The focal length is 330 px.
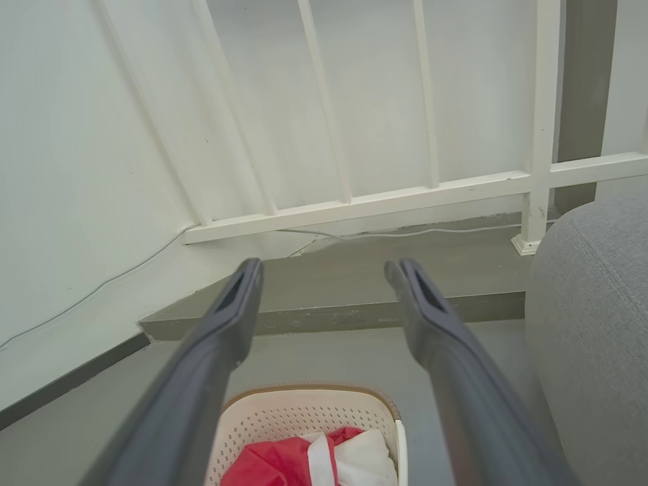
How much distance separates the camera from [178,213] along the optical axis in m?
0.88

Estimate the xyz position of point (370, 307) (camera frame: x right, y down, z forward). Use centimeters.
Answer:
(10.5, 14.6, 73.9)

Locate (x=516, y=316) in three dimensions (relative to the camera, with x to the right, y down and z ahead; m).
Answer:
(0.398, 0.153, 0.683)

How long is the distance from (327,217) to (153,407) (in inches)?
29.12

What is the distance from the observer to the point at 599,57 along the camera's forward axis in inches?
28.67

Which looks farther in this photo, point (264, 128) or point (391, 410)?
point (264, 128)

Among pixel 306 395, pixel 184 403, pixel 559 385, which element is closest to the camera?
pixel 184 403

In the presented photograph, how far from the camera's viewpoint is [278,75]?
881mm

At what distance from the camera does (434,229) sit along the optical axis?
2.985ft

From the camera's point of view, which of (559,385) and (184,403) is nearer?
(184,403)

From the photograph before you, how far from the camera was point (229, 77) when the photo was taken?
0.68 meters

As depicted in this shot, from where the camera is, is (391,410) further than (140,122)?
No

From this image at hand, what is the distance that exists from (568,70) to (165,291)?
119.1cm

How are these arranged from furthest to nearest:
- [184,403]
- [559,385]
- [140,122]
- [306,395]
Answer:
[140,122] > [306,395] > [559,385] > [184,403]

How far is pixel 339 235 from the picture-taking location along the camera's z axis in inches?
41.00

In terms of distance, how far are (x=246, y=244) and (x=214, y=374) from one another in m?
0.97

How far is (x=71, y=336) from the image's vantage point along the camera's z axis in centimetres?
81.4

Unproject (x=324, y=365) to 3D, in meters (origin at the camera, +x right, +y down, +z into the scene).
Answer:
(0.001, 0.264, 0.707)

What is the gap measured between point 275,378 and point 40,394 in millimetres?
641

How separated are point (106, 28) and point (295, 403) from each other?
849mm

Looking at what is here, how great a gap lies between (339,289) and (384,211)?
0.22m

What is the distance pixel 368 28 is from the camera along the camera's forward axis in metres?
0.79

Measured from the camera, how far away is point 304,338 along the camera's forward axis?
2.608ft
